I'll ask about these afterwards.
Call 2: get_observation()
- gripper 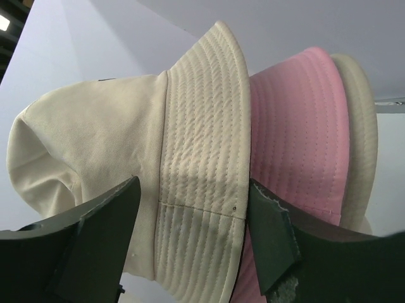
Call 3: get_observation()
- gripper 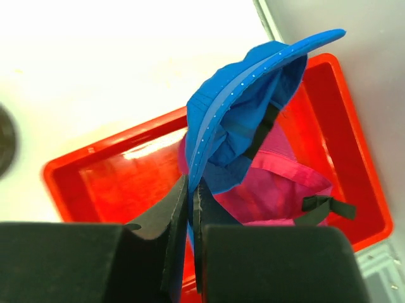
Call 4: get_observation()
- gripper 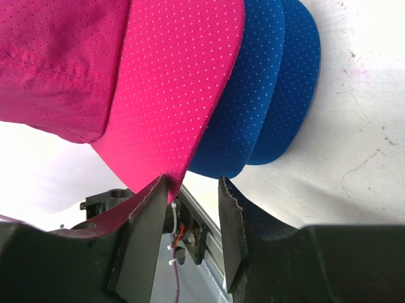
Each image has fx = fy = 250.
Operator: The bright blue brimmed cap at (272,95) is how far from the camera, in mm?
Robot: 155
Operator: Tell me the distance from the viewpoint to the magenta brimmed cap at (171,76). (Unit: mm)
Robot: 134
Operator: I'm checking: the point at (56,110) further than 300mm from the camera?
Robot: Nope
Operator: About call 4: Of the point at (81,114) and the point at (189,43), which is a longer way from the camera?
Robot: point at (81,114)
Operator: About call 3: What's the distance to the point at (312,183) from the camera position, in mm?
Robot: 406
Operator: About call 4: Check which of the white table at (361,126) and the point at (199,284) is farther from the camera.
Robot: point at (199,284)
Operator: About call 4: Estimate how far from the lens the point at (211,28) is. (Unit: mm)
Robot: 121
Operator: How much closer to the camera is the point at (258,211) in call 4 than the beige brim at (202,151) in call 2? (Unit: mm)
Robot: 54
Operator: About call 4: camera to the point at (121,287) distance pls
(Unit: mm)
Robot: 69
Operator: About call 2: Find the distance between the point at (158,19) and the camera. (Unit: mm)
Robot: 789
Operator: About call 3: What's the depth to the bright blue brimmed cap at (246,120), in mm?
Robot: 169
